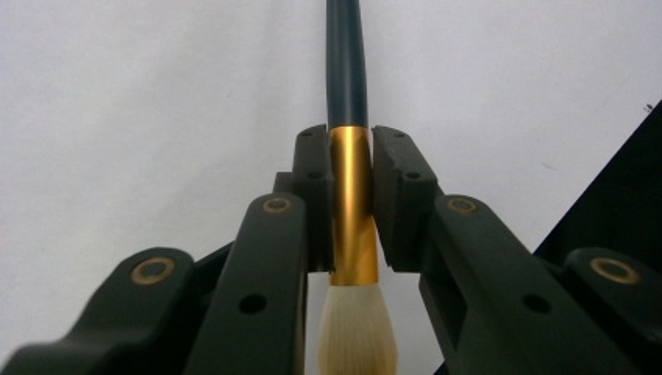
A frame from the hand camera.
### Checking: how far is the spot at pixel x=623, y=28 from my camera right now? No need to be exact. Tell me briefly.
The depth is 6 in.

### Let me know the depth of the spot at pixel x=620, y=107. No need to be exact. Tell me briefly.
I'd estimate 6 in.

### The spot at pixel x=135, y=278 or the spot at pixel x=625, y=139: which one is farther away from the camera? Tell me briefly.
Looks like the spot at pixel x=625, y=139.

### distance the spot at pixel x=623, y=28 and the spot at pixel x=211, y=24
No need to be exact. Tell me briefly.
Estimated: 7 in.

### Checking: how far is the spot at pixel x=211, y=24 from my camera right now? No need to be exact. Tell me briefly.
Depth: 6 in.

